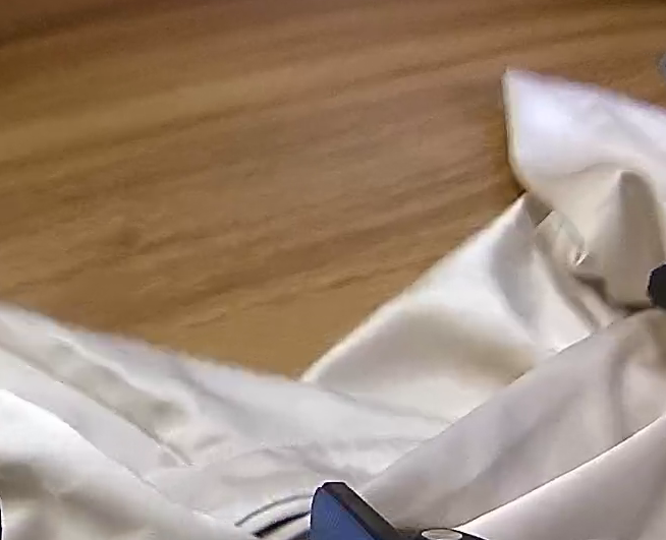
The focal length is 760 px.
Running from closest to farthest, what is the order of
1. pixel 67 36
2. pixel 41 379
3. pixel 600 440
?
pixel 41 379
pixel 600 440
pixel 67 36

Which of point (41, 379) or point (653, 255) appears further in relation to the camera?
point (653, 255)

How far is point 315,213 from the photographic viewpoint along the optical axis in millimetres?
308

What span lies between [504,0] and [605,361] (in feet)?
0.99

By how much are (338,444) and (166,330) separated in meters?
0.07

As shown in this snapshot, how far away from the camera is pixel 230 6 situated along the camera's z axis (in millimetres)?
408

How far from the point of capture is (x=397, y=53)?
1.334ft

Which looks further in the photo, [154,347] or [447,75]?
[447,75]

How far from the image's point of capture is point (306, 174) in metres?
0.32

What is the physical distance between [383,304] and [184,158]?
10.1cm

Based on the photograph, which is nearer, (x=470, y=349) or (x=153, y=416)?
(x=153, y=416)

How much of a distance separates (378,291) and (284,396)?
2.47 inches

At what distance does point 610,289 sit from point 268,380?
0.16 metres

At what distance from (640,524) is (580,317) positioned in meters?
0.09

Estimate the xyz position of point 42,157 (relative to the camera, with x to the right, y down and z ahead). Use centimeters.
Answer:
(-11.6, -4.7, 29.4)

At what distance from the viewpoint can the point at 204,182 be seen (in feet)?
0.99

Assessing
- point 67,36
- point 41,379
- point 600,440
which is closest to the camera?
point 41,379

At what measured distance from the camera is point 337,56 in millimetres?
388

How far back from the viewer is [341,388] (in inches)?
10.42

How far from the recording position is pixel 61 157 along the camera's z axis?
11.66 inches

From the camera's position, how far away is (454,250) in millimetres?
319

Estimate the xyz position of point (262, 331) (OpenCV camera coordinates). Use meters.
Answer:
(-0.025, 0.021, 0.267)

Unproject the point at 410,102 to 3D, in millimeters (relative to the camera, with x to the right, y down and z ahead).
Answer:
(41, -83, 376)
